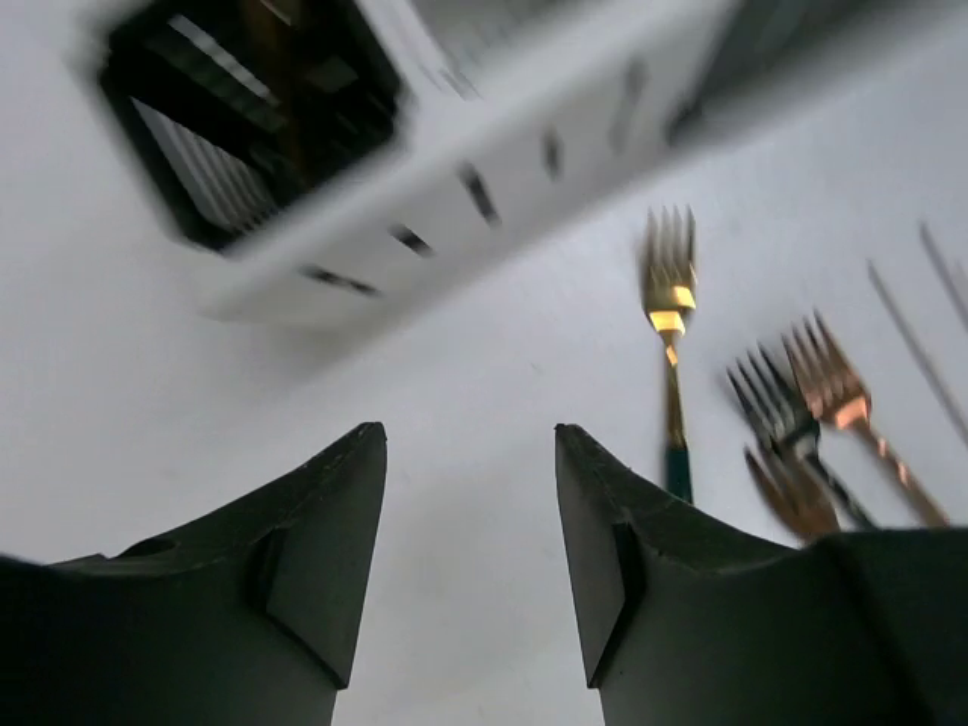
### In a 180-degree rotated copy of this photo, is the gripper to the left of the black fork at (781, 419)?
no

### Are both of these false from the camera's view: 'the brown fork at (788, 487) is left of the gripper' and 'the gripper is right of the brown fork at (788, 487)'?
yes

